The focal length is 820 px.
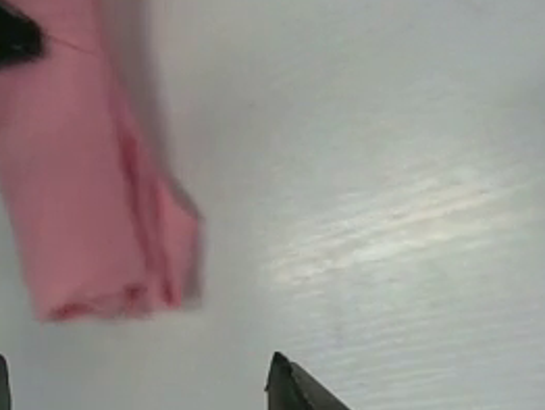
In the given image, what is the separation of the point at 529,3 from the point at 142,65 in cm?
17.2

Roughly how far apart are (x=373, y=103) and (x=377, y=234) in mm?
51

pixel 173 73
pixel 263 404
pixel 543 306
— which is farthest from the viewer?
pixel 173 73

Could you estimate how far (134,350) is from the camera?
1.251ft

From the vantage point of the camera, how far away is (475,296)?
12.10 inches

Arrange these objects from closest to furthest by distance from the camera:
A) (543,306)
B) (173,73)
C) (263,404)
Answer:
(543,306) → (263,404) → (173,73)

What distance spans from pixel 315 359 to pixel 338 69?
0.117 m

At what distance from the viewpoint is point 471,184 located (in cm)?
31.1

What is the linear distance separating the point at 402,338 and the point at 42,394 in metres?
0.196

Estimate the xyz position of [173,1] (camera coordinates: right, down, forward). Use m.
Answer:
(-0.046, -0.093, 0.382)

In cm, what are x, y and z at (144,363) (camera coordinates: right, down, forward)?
(-6.0, 7.5, 37.8)

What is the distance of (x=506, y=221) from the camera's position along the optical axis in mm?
304

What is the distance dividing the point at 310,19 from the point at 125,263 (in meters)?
0.129

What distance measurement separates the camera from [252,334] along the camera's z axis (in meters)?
0.351

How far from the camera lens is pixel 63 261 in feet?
1.178

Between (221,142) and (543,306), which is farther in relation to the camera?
(221,142)

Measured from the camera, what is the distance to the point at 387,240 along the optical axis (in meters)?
0.325

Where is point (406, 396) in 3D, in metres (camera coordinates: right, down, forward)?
(0.051, 0.073, 0.317)

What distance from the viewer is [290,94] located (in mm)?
350

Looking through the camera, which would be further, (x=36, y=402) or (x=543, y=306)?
(x=36, y=402)

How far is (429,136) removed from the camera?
1.050 feet
